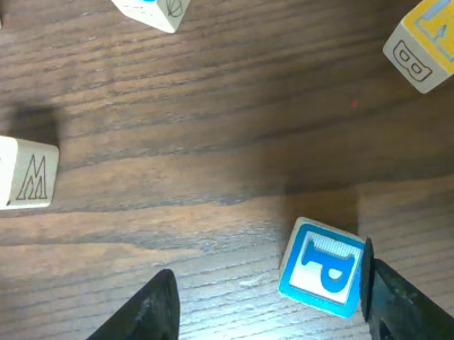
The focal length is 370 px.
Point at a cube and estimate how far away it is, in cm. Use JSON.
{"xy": [320, 271], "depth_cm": 13.9}
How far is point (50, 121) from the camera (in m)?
0.182
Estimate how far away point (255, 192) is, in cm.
17.4
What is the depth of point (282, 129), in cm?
17.5
